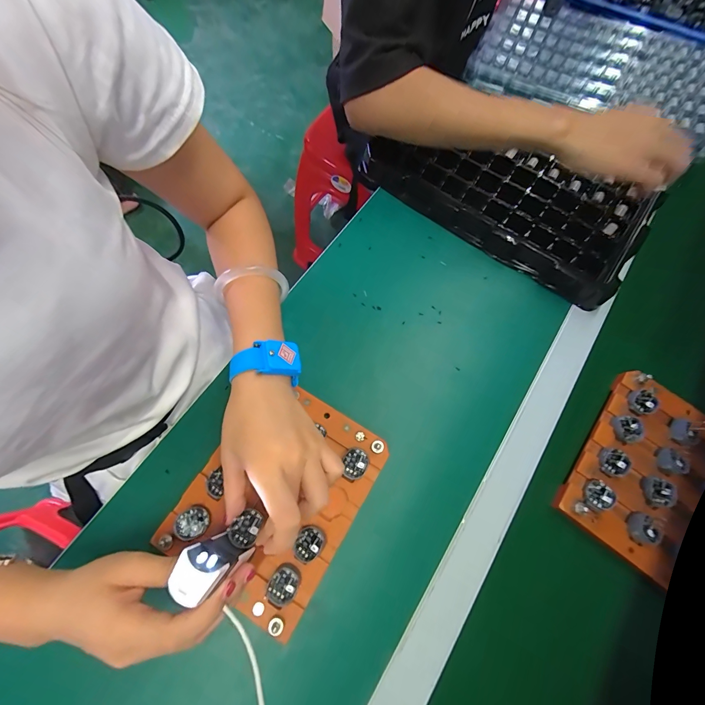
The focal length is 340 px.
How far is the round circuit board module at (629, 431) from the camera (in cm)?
36.3
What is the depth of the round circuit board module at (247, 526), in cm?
27.2
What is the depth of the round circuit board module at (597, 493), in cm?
34.0
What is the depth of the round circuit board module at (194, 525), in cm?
31.0
